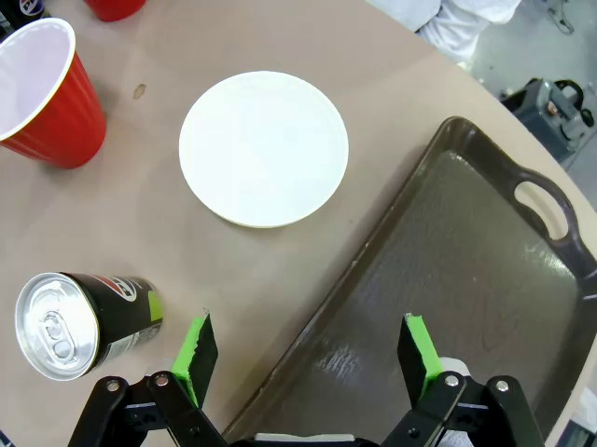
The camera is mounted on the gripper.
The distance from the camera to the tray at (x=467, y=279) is 26.9 cm.
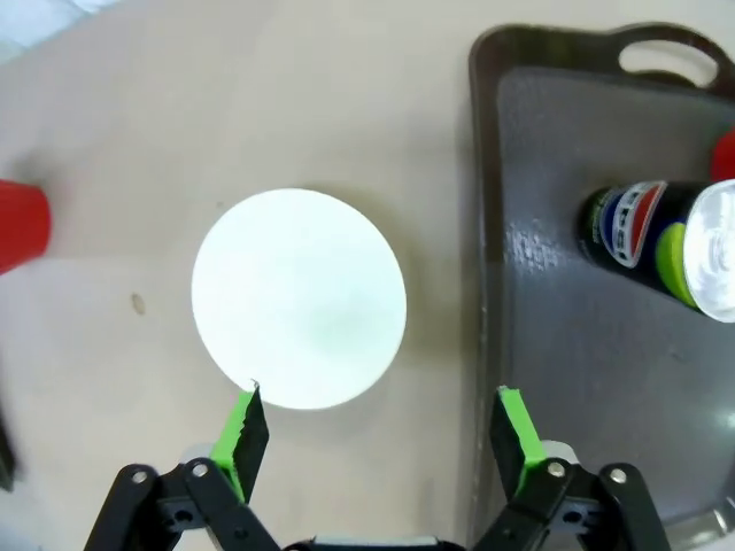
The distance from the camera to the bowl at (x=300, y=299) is 20.7 cm.
